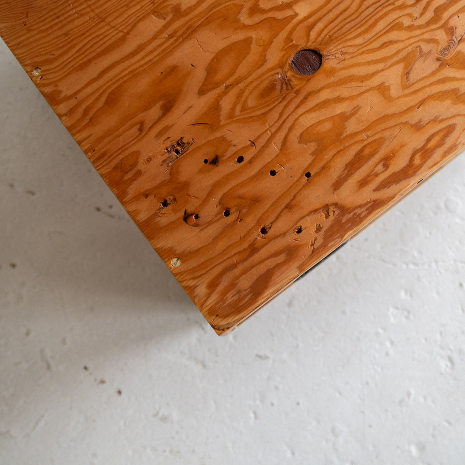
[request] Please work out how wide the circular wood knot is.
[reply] roughly 0.025 meters
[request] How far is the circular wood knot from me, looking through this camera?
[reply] roughly 0.414 meters
